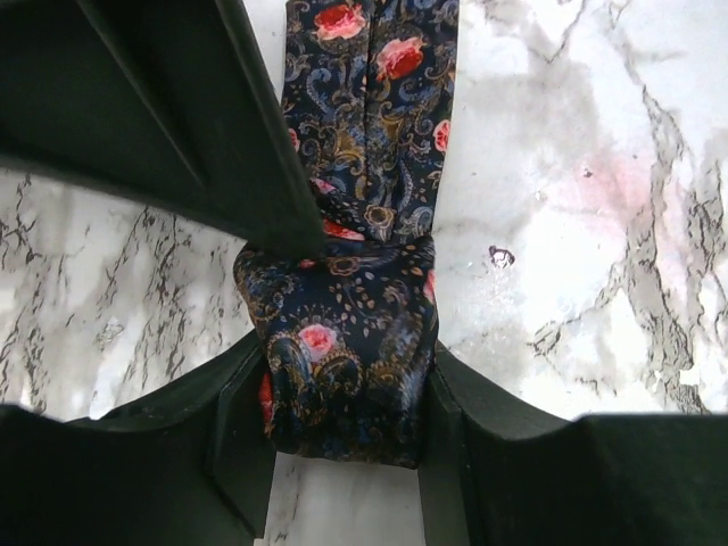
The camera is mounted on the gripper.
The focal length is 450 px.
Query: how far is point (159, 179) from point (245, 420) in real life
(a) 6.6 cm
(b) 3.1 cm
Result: a
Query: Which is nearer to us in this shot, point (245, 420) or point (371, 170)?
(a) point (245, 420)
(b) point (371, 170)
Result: a
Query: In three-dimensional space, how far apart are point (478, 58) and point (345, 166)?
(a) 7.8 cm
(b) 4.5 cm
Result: a
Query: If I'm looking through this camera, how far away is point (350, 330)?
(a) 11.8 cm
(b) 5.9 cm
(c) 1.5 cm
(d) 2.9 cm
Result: a
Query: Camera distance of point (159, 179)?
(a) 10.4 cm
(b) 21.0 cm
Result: a
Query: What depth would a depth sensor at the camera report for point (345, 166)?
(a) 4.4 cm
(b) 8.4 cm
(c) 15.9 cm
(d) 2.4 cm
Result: c
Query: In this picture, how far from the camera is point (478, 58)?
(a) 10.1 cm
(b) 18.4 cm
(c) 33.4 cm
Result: b
